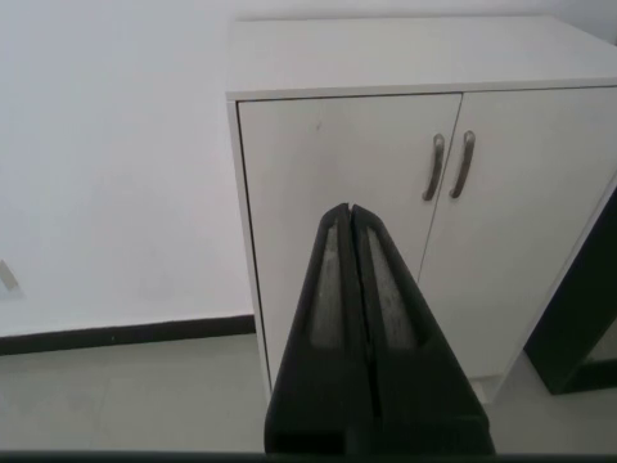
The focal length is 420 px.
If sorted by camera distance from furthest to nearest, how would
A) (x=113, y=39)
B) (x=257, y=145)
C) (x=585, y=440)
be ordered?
(x=585, y=440) > (x=113, y=39) > (x=257, y=145)

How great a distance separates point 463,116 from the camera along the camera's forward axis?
1.420 ft

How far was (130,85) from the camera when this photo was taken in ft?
2.072

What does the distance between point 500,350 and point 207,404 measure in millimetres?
601

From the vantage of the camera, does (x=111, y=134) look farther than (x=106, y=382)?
No

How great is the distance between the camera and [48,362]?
3.161 feet

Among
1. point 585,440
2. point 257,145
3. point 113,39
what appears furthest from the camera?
point 585,440

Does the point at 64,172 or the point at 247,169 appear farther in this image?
the point at 64,172

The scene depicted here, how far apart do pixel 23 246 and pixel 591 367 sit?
1146 mm

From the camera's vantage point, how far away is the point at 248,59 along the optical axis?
0.455m

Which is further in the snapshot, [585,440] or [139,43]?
[585,440]

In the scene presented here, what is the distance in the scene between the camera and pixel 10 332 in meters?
0.937

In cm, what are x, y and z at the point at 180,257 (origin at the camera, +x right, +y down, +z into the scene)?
(-25.9, 5.3, 85.3)

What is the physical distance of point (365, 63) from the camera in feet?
1.463

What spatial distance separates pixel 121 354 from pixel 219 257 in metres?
0.358

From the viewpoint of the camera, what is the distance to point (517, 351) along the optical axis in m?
0.754

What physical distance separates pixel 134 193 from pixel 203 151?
0.500 feet

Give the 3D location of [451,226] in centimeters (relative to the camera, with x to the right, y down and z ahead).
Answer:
(18.2, -0.6, 53.2)

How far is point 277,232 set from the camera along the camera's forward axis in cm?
49.0

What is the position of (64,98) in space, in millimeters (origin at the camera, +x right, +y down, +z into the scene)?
(-364, -199, 633)

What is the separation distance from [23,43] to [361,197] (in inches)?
20.15

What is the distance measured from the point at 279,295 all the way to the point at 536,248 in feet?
1.196

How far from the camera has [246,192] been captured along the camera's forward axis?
44.3cm
